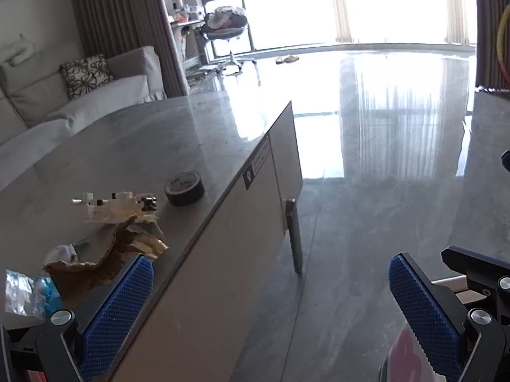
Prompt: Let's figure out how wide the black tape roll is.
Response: Maybe 1.8 in.

